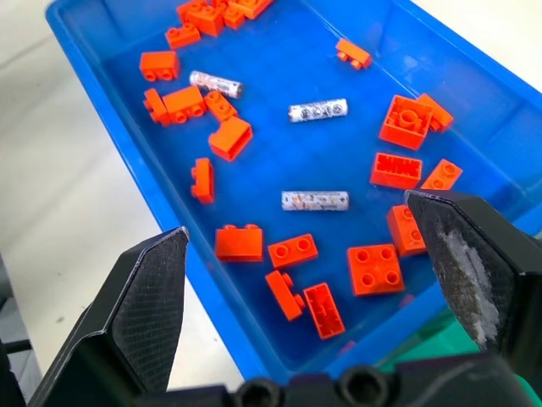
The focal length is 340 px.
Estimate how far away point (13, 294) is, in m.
0.219
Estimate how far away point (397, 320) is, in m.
0.143
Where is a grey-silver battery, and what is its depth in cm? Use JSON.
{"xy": [294, 199], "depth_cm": 22.1}
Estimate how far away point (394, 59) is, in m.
0.258
